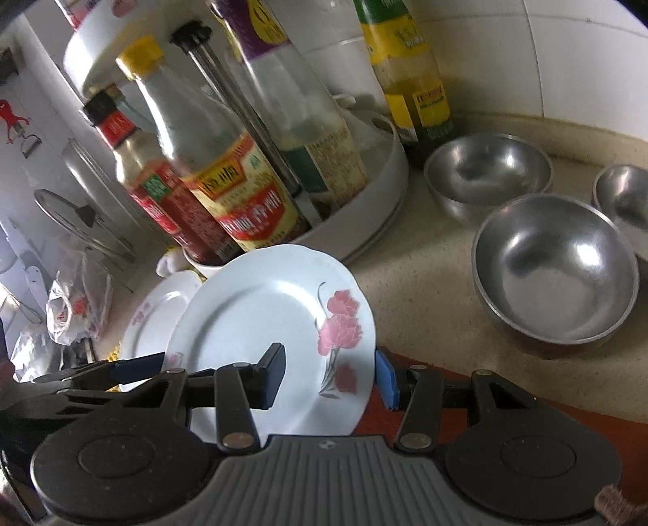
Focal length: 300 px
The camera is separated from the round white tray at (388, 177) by 26.0 cm.
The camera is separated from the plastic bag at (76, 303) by 39.5 cm.
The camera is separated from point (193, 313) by 19.4 cm.
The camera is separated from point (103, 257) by 42.3 cm.
